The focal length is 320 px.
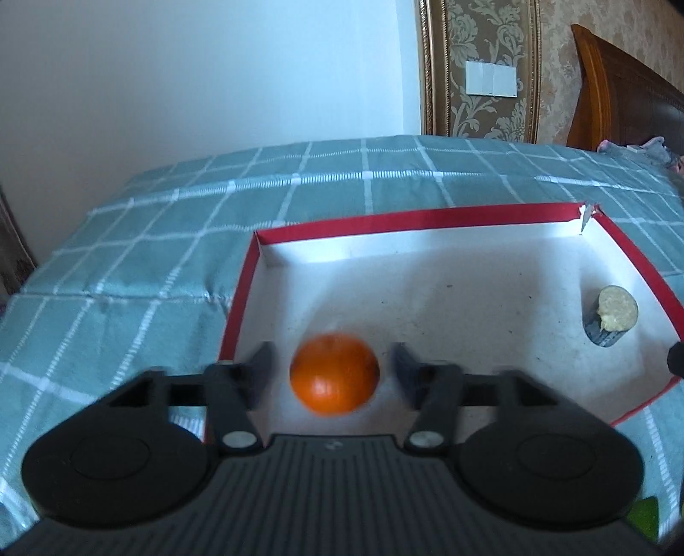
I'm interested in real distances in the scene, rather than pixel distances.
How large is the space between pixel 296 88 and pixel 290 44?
0.372ft

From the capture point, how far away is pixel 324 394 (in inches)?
5.19

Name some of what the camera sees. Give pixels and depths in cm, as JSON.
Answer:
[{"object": "orange", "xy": [334, 379], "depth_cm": 13.3}, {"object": "tray", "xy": [428, 223], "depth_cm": 24.2}]

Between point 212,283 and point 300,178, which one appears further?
point 300,178

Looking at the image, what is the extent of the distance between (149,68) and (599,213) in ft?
2.803

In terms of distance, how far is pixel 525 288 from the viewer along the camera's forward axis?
20.6cm

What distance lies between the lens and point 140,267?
10.98 inches

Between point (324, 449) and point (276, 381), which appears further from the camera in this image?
point (276, 381)

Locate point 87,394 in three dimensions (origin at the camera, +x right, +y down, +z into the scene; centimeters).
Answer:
(-17.7, 8.9, 16.6)

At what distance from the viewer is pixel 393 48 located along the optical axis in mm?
631

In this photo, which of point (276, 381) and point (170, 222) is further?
point (170, 222)

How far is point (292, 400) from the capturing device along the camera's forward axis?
162mm

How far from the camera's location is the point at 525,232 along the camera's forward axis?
24.4cm

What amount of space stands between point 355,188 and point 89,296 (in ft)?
1.034

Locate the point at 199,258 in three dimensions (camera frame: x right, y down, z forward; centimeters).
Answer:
(-12.6, -1.1, 28.0)

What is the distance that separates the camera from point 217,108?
0.643 metres

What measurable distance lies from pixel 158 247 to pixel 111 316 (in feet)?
0.331

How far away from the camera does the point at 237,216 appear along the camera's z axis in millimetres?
336
